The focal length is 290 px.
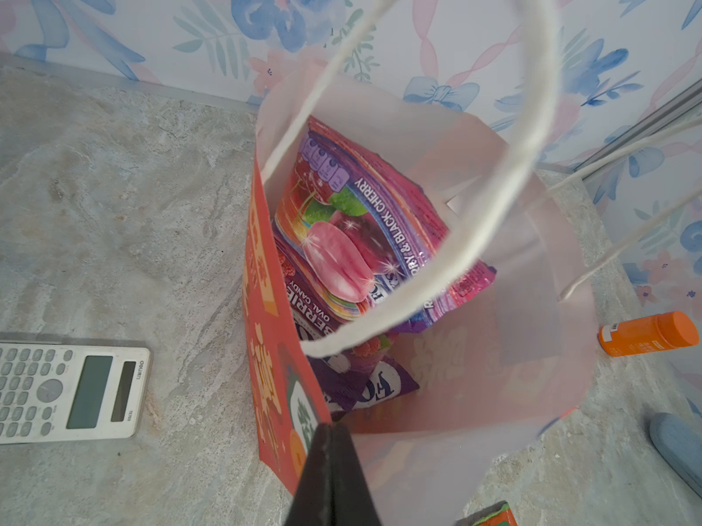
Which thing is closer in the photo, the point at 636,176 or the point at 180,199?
the point at 180,199

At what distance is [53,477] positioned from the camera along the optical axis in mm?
238

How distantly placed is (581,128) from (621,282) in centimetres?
32.8

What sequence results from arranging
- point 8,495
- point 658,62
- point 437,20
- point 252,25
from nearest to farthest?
point 8,495
point 252,25
point 437,20
point 658,62

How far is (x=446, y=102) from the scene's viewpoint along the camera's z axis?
0.57 m

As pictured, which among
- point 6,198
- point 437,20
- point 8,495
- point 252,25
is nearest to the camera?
point 8,495

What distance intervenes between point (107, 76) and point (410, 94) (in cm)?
47.7

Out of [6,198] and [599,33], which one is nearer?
[6,198]

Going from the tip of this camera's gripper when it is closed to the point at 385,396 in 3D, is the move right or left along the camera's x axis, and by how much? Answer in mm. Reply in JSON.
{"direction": "right", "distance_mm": 34}

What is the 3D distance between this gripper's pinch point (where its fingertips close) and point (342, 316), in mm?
77

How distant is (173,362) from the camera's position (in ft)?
1.00

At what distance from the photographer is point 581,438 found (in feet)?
1.53

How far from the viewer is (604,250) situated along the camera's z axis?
0.69 m

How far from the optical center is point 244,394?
31.8cm

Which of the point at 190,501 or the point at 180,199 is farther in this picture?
the point at 180,199

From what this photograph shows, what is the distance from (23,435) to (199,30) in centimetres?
47.0

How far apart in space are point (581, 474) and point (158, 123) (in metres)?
0.77

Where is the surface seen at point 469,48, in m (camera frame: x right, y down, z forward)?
(0.189, -0.321, 0.492)

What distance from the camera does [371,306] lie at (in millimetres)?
159

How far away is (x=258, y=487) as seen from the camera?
291mm

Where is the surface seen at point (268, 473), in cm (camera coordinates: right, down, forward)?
(-8.7, 20.7, 30.0)

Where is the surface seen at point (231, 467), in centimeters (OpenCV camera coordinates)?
(-12.2, 19.5, 28.9)

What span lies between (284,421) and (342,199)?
109mm

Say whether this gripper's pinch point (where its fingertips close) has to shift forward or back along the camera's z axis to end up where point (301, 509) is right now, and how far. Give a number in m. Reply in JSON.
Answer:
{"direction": "back", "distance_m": 0.032}

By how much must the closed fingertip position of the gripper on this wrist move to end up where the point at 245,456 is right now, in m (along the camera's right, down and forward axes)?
(-0.104, 0.136, 0.205)

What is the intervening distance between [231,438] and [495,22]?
63.6cm

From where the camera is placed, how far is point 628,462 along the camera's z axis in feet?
1.58
